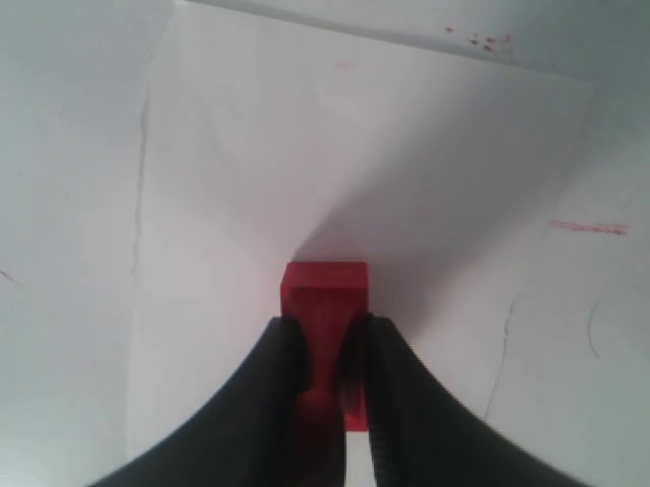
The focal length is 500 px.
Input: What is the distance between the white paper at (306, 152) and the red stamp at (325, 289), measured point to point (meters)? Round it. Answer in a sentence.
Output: A string stretched from the white paper at (306, 152) to the red stamp at (325, 289) would measure 0.04 m.
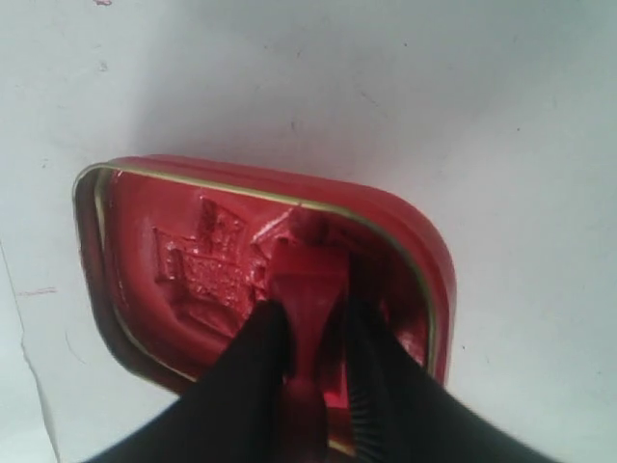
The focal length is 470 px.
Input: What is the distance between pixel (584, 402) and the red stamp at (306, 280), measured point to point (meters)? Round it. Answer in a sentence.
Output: A string stretched from pixel (584, 402) to the red stamp at (306, 280) would measure 0.17 m.
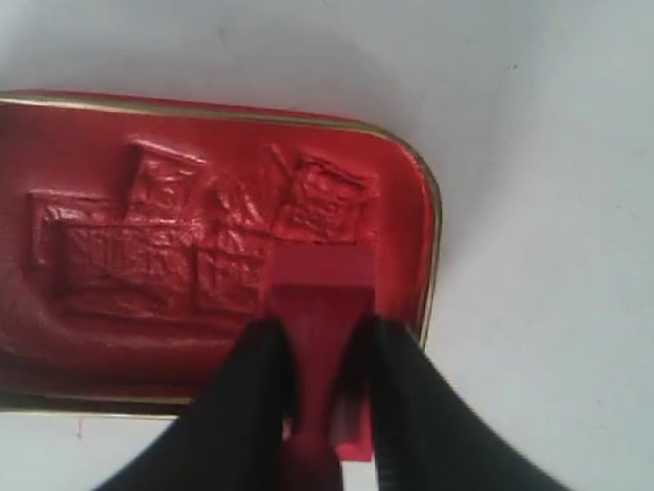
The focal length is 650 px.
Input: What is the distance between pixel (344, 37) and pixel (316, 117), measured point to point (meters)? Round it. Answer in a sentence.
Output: A string stretched from pixel (344, 37) to pixel (316, 117) would measure 0.02 m.
